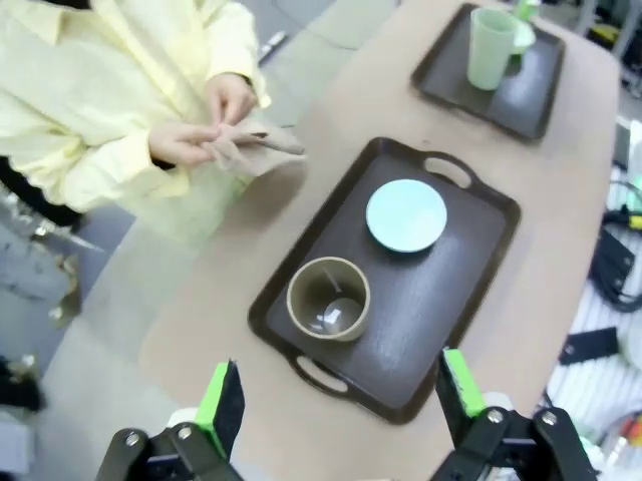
What's the grasp width for the light blue bowl at pixel (406, 215)? Reply in plain English.
Best guess: 11.6 centimetres.
Which is further into the scene, the pale green cup at pixel (485, 77) or the tan cup at pixel (328, 291)? Reply in plain English.
The pale green cup sits farther back.
Depth to the light blue bowl at pixel (406, 215), please. Reply in plain English.
About 51.1 centimetres.
dist the tan cup at pixel (328, 291) to the pale green cup at pixel (485, 77)? Reply in plain English.
roughly 50.8 centimetres
